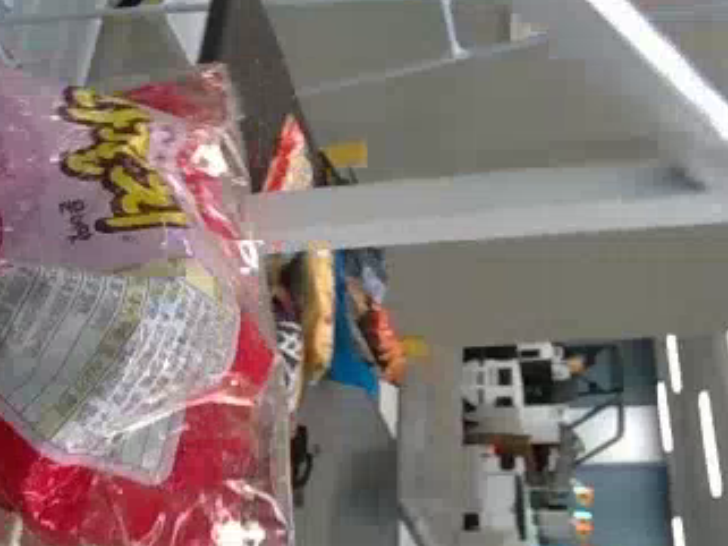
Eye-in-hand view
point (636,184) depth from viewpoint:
0.267 m
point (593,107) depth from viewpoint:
1.776 m
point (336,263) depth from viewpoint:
1.459 m
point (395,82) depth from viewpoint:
1.862 m
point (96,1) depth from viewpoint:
2.279 m
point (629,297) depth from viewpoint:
2.138 m
